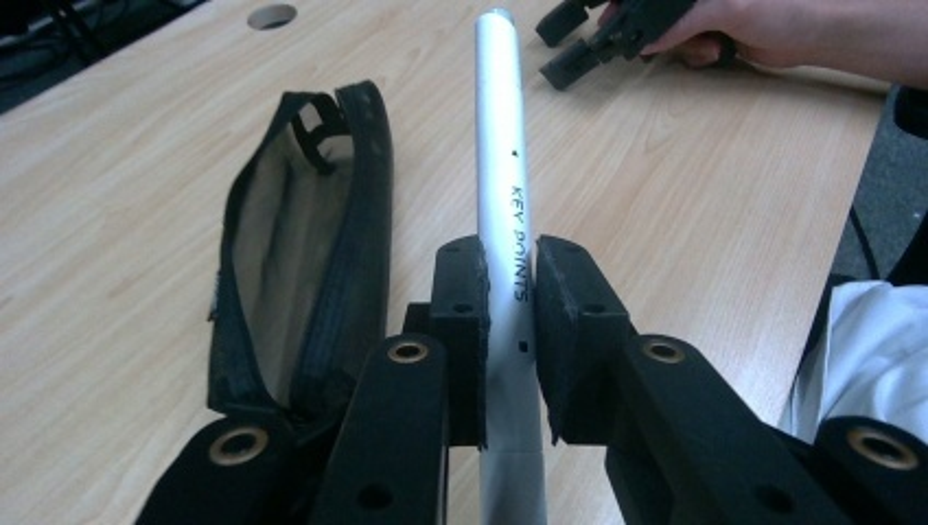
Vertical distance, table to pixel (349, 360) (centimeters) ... 5.9
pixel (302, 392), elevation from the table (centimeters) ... 6.1
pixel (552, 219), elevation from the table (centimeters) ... 0.0
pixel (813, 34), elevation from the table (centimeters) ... 4.9
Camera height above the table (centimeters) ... 23.8
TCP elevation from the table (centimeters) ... 14.0
